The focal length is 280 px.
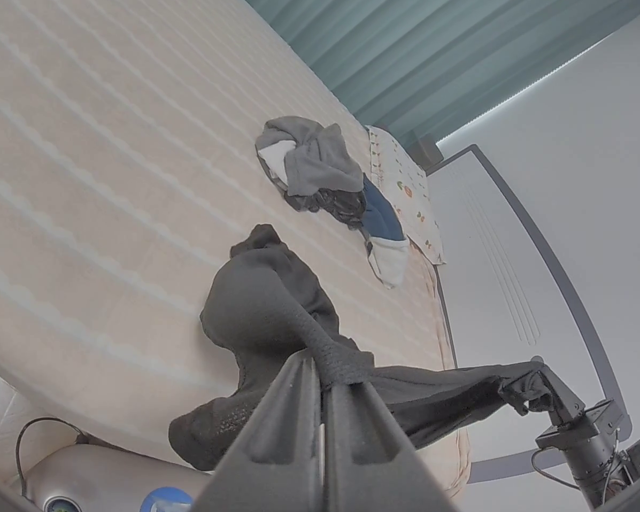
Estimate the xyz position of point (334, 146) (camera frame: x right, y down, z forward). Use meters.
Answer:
(0.033, -0.237, 0.571)

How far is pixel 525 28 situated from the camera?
104.0 cm

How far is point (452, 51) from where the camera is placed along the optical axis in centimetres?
124.9

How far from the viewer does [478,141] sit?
1.37 metres

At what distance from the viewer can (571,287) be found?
0.67 m

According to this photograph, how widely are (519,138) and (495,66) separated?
0.56 meters

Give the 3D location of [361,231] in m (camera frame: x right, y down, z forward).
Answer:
(0.116, -0.066, 0.763)

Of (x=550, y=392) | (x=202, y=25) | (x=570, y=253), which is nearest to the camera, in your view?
(x=550, y=392)

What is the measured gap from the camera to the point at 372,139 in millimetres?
1282

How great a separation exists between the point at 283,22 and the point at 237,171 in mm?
1406

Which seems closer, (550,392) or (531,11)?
(550,392)

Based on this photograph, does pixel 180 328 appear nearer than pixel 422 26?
Yes

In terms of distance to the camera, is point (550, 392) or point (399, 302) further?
point (399, 302)

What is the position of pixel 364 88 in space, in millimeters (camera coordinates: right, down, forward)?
(283, -1027, 1507)

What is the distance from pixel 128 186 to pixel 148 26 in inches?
16.63

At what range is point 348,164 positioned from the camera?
1.953 feet

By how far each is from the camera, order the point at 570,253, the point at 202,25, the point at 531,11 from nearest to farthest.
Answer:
the point at 202,25, the point at 570,253, the point at 531,11

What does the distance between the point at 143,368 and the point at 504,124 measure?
1.83 metres

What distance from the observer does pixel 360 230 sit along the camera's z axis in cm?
76.0

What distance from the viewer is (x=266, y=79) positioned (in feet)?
2.37

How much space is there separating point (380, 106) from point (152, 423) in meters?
1.84

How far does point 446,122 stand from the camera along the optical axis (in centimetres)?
161.5

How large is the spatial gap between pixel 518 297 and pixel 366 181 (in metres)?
0.63
